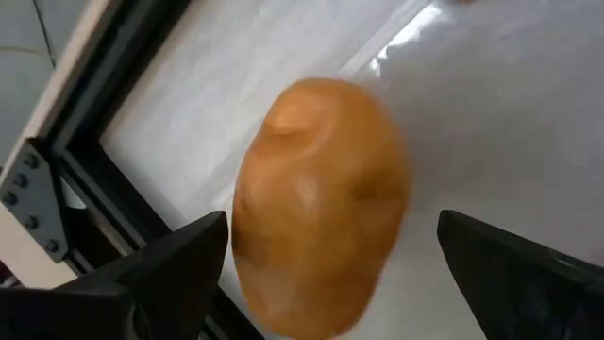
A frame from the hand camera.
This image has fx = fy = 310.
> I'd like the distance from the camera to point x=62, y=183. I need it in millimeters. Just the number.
191
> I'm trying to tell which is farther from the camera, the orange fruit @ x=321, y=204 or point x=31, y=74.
point x=31, y=74
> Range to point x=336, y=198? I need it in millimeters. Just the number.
82
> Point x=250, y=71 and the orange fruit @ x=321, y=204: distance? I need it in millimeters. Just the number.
90
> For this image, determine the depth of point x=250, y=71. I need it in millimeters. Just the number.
145
